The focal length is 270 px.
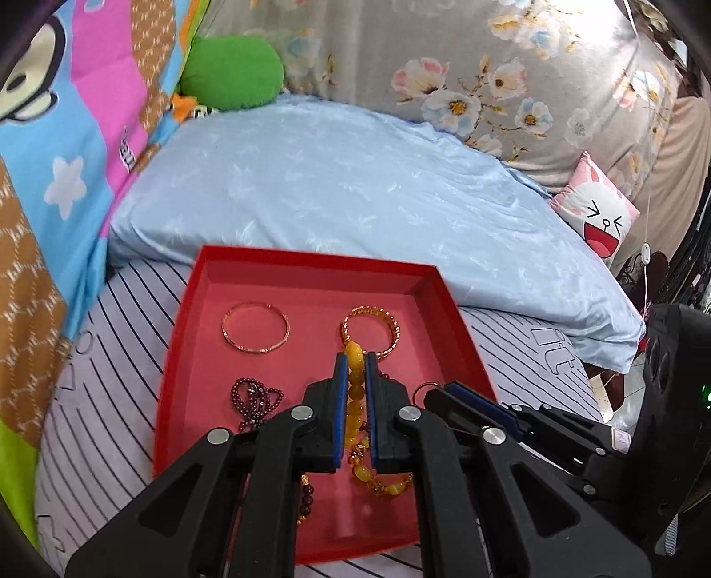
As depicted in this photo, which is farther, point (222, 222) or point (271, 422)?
point (222, 222)

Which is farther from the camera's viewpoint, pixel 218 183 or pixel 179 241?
pixel 218 183

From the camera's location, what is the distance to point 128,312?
199 millimetres

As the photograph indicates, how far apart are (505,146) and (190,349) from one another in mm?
1205

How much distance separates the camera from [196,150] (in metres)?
0.365

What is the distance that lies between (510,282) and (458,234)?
106 mm

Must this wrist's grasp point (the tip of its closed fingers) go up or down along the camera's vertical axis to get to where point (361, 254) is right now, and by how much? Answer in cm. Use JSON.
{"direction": "up", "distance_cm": 7.2}

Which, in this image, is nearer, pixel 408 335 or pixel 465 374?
pixel 465 374

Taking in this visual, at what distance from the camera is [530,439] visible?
117mm

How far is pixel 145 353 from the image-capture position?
0.181m

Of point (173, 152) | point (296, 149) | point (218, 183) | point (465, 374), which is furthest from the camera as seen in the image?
point (296, 149)

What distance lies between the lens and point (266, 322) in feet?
0.791

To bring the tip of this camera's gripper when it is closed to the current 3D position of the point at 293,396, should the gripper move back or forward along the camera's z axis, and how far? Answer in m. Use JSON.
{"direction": "forward", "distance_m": 0.070}

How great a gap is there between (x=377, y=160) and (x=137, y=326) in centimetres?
50.3

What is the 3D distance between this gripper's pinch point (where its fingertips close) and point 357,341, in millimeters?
123

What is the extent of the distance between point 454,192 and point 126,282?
575mm

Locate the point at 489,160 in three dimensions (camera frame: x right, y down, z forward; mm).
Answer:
(494, -473, 842)

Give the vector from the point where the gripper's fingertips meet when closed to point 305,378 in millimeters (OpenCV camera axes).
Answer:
(-41, 39, 85)

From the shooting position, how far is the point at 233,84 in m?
0.537

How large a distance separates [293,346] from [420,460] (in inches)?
7.39

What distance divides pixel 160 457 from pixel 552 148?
1.357 metres

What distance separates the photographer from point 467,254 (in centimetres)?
35.9

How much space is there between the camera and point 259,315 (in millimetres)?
243

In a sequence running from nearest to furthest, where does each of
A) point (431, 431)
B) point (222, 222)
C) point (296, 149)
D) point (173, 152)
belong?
point (431, 431) → point (222, 222) → point (173, 152) → point (296, 149)

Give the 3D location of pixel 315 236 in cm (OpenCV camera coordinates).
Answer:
(-4.3, -5.6, 28.6)

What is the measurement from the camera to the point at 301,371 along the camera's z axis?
0.219 m

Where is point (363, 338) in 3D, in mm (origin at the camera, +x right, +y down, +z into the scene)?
(7, 47, 258)
